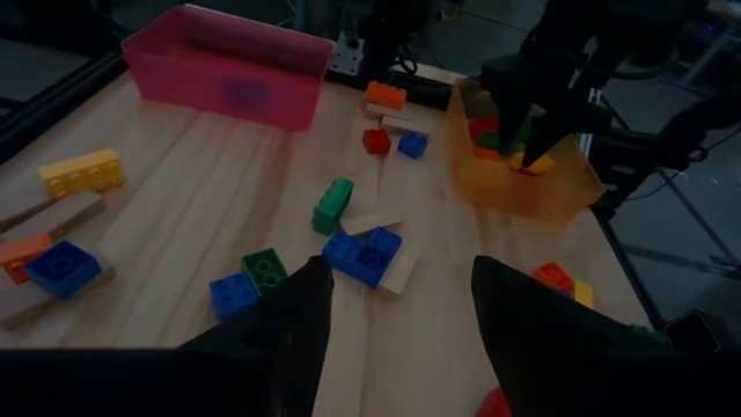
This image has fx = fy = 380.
- If a left-to-right scan line sweeps across the photo, does it pass the gripper after or before the blue brick @ <65, 268>?
a. after
b. before
- a
- After turning the image 90 degrees clockwise, is the blue brick @ <65, 268> above or below the green brick @ <263, 268>?
a. below
b. above
- b
- To get the small red block @ <376, 140> sliding away from the green brick @ <263, 268>, which side of it do I hit, left or right, camera view?
a. left
b. right
- a
- Someone ordered these by distance from the lens, farthest first: the yellow-orange brick @ <90, 172>, then the small red block @ <376, 140>. Is that wrong or correct?
a. wrong
b. correct
- a
- With a gradient filter shading the lower part of the frame, which of the yellow-orange brick @ <90, 172> or the green brick @ <263, 268> receives heavier shading?
a. the green brick
b. the yellow-orange brick
- a
- Which side edge of the frame is the yellow-orange brick @ <90, 172> closest to: left or right?
a. left
b. right
- a
